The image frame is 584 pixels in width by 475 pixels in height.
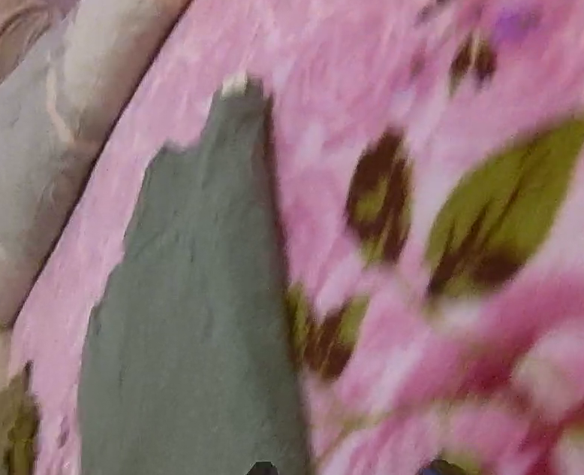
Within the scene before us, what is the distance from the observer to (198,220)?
34.0cm

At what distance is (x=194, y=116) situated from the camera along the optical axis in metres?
0.497

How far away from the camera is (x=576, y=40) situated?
17.0 cm

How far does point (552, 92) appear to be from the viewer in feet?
0.567

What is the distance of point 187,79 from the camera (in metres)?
0.559

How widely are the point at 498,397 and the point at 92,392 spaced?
36.7 centimetres

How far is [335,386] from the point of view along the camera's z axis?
0.218 metres

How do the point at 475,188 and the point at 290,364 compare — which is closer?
the point at 475,188

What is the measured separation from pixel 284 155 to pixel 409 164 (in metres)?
0.109

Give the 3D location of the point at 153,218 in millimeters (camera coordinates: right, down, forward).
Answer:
(-102, -16, 410)

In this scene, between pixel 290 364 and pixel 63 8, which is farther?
pixel 63 8

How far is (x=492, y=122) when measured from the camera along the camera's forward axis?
0.193 m

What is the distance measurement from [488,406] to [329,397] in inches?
3.05

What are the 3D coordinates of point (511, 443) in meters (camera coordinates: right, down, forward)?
(0.063, 0.057, 0.144)

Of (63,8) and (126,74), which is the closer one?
(126,74)

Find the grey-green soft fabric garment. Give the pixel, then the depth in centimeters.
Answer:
(196, 301), 31.3 centimeters

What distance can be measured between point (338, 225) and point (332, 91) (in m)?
0.088

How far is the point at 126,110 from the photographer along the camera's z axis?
0.767m
